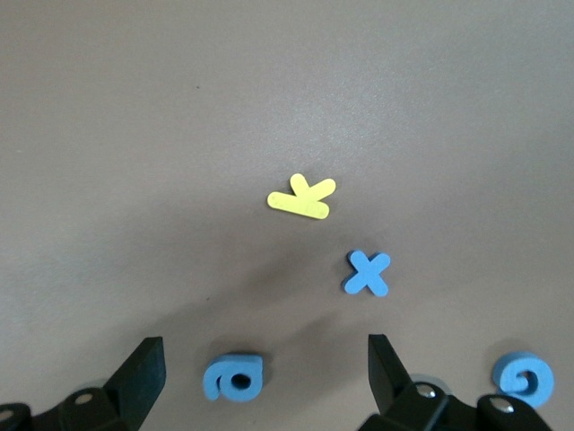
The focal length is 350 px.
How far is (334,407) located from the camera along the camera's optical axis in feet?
0.664

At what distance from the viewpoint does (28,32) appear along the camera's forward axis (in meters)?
0.180

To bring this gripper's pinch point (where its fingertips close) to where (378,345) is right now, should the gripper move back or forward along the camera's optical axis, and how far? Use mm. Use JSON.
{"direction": "back", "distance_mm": 28}

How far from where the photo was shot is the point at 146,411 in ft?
0.428

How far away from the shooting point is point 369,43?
18.6 centimetres

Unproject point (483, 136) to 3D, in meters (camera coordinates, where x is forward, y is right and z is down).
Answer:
(0.192, 0.109, -0.045)

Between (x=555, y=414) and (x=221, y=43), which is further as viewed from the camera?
(x=555, y=414)

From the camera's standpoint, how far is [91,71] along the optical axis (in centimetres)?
18.2

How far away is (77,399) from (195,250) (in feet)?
0.318

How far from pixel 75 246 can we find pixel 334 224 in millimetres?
143

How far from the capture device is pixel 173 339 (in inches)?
7.71

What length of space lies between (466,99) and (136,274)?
0.679 ft

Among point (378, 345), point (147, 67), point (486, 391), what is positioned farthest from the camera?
point (486, 391)

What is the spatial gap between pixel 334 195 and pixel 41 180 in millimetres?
159

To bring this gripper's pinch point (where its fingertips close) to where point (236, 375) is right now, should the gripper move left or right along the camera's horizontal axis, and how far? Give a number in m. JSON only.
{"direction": "left", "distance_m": 0.019}

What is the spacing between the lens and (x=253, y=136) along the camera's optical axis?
0.616ft

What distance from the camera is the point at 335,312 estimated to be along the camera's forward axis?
198 millimetres

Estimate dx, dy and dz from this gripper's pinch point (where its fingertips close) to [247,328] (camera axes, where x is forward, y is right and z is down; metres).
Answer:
(0.033, -0.012, 0.003)

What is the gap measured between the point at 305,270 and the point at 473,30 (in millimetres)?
160

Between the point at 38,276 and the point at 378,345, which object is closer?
the point at 378,345

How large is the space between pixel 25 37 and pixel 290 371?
0.754 ft

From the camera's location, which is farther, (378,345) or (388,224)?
(388,224)

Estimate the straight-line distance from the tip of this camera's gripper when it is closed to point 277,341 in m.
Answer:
0.036

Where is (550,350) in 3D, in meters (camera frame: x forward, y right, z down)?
(0.205, 0.156, 0.080)

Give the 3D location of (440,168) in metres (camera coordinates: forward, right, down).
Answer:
(0.193, 0.085, -0.027)

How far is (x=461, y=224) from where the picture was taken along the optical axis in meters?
0.196

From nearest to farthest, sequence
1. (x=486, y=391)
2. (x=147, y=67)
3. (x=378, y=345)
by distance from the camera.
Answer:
(x=378, y=345), (x=147, y=67), (x=486, y=391)
